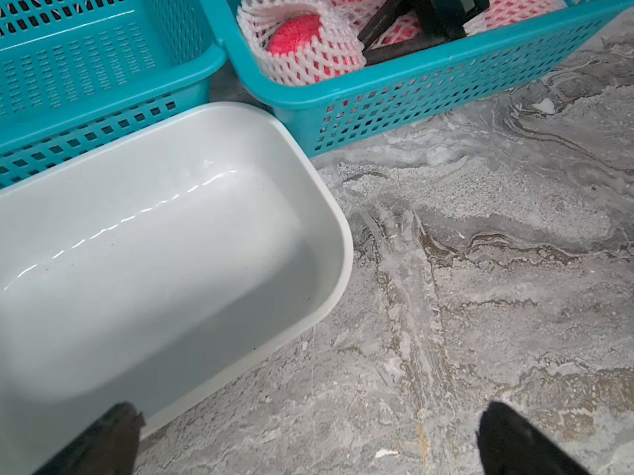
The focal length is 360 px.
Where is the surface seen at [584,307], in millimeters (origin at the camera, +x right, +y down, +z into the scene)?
(200, 48, 269)

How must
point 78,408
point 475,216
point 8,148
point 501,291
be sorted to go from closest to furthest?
1. point 8,148
2. point 78,408
3. point 501,291
4. point 475,216

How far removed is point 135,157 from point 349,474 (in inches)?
9.31

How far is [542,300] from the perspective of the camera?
0.885ft

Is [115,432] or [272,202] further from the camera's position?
[272,202]

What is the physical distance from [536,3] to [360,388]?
0.313 metres

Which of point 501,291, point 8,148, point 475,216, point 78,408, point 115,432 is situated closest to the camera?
point 115,432

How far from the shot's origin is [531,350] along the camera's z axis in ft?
0.836

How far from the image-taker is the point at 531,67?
0.312 meters

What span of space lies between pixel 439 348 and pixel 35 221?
0.285m

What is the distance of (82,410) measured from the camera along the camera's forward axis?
22.6cm

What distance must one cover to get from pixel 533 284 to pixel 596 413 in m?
0.085

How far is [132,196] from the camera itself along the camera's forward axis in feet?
0.863

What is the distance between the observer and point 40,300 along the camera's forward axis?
0.250 metres

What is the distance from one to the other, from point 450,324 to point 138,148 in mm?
247

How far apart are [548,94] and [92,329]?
1.467 ft

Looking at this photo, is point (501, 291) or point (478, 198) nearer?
point (501, 291)

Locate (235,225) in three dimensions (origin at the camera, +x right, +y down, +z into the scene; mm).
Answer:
(-64, -9, 279)

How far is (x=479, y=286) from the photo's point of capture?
27.2 centimetres

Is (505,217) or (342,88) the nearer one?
(342,88)

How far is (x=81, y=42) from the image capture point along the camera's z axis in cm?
35.3

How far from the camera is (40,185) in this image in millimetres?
219

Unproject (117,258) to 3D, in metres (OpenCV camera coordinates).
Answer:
(-0.149, 0.014, 0.264)
